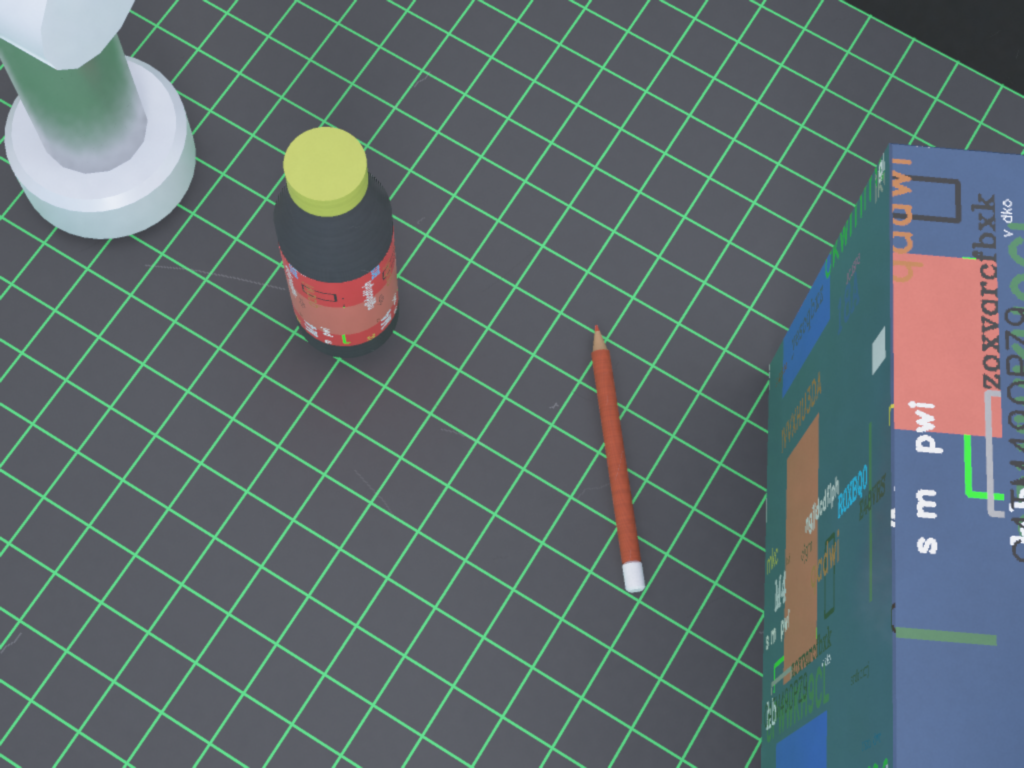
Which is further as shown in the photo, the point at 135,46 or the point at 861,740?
the point at 135,46

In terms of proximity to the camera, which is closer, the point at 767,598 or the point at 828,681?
the point at 828,681

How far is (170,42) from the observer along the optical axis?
2.472ft

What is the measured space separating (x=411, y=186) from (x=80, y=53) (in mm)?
187

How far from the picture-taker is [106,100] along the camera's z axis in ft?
2.118

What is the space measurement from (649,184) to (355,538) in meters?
0.213

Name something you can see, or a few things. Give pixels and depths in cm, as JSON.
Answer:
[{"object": "pen", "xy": [617, 466], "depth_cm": 68.2}]

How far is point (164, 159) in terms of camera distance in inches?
27.31

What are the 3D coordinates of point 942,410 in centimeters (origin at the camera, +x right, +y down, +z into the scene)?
(13.0, 0.8, 48.5)

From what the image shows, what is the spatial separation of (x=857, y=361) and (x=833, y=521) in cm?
5.7

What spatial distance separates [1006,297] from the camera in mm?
499

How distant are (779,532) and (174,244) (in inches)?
11.63

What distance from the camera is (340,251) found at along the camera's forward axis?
1.988ft

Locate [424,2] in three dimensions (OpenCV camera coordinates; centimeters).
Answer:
(-4.2, -18.3, 76.6)

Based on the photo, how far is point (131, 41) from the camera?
0.753 meters

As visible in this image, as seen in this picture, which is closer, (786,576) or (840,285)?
(840,285)

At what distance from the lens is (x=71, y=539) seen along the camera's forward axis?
671mm

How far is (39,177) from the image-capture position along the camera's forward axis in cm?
68.8
